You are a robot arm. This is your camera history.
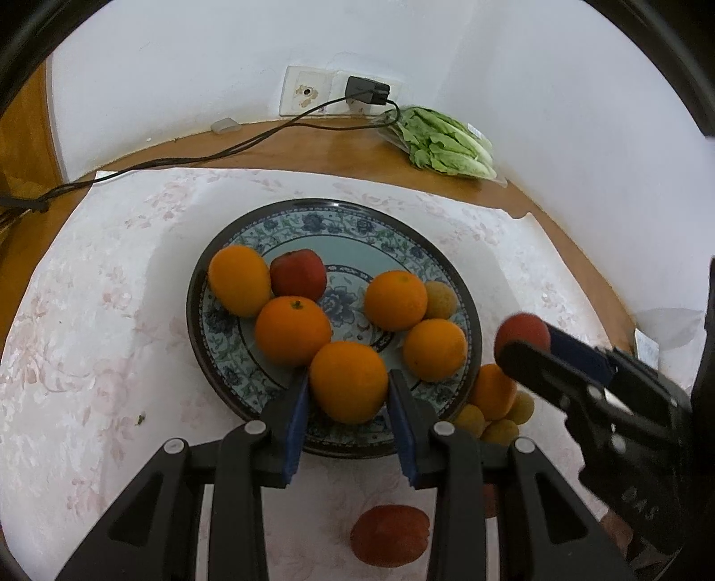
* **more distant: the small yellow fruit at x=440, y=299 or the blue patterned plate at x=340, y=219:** The blue patterned plate
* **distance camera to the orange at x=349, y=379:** 10.2 cm
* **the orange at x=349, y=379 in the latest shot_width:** 3.1 cm
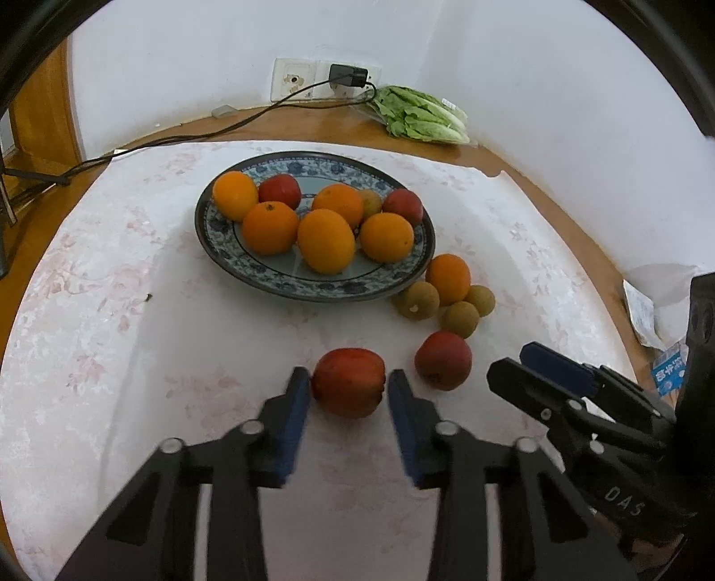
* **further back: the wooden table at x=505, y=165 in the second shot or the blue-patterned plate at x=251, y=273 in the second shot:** The wooden table
